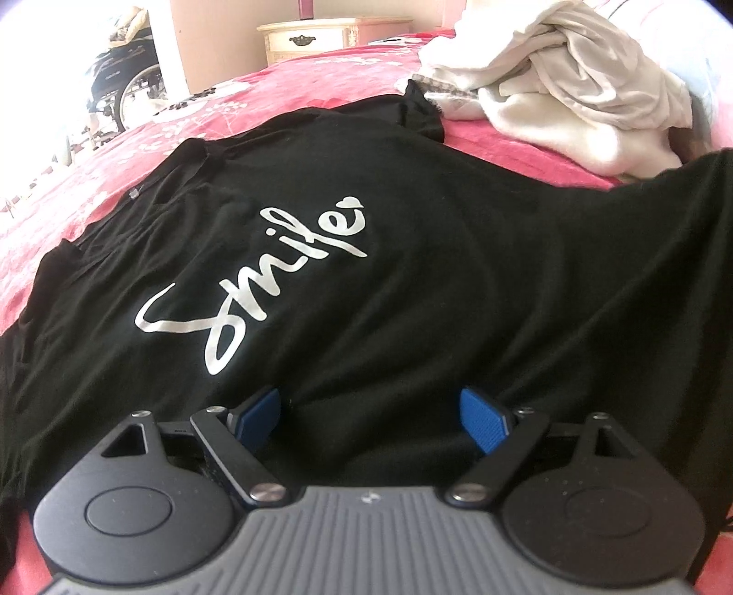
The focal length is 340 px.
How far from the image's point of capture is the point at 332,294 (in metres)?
0.19

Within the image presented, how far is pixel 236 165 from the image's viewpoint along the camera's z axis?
295mm

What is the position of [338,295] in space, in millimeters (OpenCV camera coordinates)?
(-18, -8, 187)

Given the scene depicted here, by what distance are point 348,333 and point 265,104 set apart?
0.45 metres

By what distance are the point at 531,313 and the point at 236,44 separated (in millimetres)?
1700

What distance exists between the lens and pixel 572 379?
5.74 inches

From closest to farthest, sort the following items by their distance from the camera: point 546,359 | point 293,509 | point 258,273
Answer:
1. point 293,509
2. point 546,359
3. point 258,273

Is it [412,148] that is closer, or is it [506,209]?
[506,209]

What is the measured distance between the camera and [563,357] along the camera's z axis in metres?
0.15

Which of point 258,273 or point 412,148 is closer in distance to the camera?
point 258,273

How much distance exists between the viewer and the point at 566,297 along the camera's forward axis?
0.18m

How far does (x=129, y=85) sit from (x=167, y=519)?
2079 millimetres

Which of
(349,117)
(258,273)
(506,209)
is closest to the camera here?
(258,273)

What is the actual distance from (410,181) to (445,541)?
0.25 meters

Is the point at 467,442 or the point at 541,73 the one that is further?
the point at 541,73

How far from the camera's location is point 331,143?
1.003ft

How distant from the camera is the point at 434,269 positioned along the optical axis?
0.20 m

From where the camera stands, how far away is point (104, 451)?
2.47 inches

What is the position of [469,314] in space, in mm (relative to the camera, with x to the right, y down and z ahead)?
(52, 2, 176)

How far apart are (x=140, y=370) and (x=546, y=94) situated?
48.4cm

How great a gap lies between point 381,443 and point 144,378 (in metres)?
0.14

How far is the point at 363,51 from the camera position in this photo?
664 millimetres

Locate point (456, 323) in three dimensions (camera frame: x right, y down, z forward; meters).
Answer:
(0.044, 0.007, 0.173)
